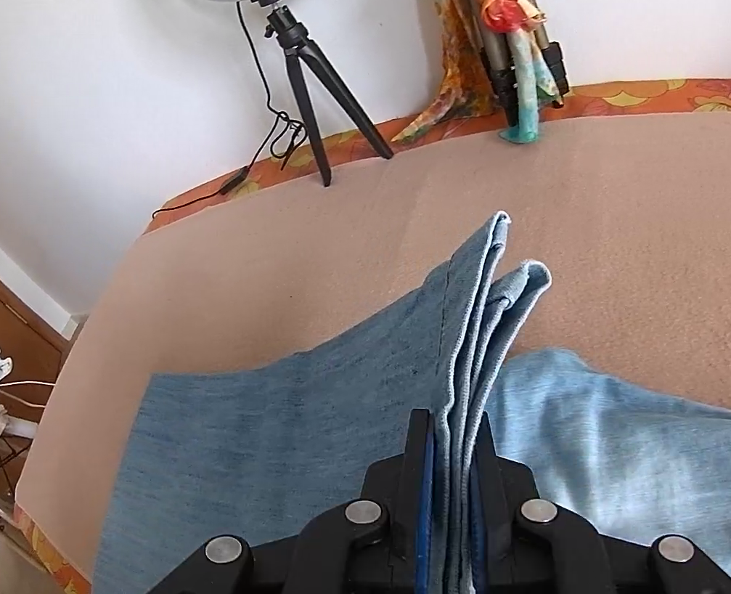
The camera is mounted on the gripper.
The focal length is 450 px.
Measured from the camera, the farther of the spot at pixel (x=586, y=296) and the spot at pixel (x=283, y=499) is the spot at pixel (x=586, y=296).
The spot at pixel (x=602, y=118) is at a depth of 374mm.
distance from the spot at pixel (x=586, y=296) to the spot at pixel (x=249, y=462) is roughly 245mm
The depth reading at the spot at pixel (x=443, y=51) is 461mm.
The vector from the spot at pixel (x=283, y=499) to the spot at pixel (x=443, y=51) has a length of 478mm.
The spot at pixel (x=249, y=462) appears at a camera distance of 269mm.
